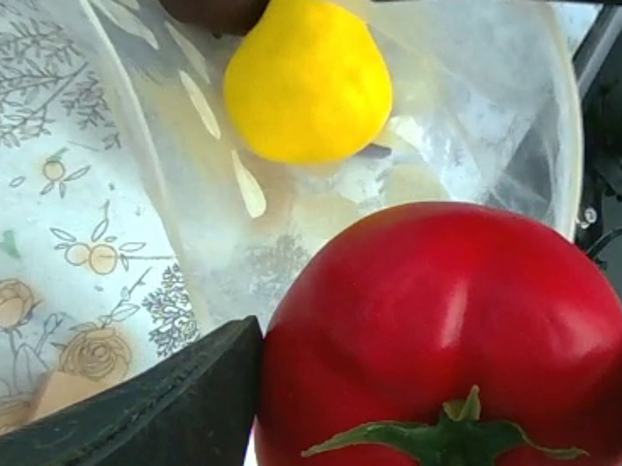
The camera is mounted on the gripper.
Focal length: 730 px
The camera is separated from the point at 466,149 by 43cm.
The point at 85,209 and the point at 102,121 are 4cm apart.
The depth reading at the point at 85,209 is 33cm.
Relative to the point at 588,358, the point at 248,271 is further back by 24cm.
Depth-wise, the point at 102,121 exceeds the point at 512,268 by 22cm.
